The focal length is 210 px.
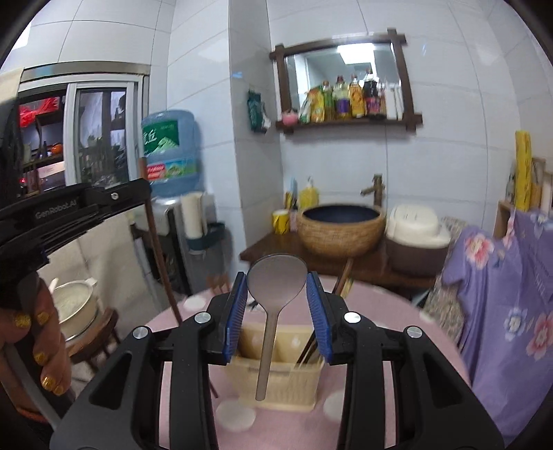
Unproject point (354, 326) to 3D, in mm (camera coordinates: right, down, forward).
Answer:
(28, 37, 67)

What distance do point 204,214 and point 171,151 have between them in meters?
0.311

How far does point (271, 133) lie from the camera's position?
1.092 meters

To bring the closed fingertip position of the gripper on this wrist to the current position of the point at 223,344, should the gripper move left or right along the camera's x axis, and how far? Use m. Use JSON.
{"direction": "left", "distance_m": 0.020}

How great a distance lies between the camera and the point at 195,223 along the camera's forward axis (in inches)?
31.16

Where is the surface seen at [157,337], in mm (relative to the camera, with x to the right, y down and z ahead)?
(-45, 43, 63)

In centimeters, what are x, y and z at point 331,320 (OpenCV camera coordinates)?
(2.0, 3.6, 7.3)

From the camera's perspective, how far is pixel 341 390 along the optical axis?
28.5 centimetres

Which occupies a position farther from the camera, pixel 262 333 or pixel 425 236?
pixel 425 236

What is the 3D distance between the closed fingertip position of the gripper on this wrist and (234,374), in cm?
21.4

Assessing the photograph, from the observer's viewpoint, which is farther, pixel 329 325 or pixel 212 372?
pixel 212 372

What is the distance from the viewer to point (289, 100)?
3.440 feet

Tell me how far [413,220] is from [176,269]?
0.931 metres

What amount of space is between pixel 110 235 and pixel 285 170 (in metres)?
1.018

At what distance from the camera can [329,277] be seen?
72.7 cm

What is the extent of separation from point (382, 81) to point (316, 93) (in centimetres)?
34.4

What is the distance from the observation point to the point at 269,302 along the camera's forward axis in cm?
12.2

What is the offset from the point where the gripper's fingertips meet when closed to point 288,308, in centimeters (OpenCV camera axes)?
(2.9, 19.2, 41.6)

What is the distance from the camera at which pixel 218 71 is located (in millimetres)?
772

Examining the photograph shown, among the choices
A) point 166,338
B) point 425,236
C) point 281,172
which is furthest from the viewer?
point 281,172

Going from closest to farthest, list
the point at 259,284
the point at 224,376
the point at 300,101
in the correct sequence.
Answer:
1. the point at 259,284
2. the point at 224,376
3. the point at 300,101

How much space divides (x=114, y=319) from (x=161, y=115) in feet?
2.589

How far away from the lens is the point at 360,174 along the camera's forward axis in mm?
1020

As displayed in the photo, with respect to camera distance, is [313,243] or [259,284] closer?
[259,284]

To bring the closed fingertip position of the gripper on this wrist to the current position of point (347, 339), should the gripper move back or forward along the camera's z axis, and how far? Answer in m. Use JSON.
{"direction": "back", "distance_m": 0.064}

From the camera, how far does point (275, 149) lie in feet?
3.754

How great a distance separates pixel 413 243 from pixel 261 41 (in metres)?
1.285
